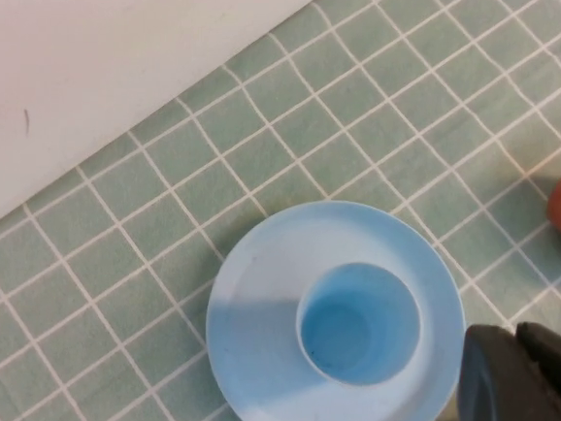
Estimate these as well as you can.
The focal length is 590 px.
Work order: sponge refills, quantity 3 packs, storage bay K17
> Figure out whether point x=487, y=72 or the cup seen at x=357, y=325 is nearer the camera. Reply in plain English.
The cup seen at x=357, y=325 is closer.
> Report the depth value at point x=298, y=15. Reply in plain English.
The depth is 57.7 cm.
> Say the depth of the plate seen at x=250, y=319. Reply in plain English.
Roughly 47.4 cm.
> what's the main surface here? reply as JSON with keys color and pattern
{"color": "green", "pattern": "square tiles with light grout lines"}
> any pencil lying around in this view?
No, no pencil in view.
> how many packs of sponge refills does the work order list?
The work order lists 3 packs of sponge refills.
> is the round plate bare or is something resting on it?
Something's resting on it.
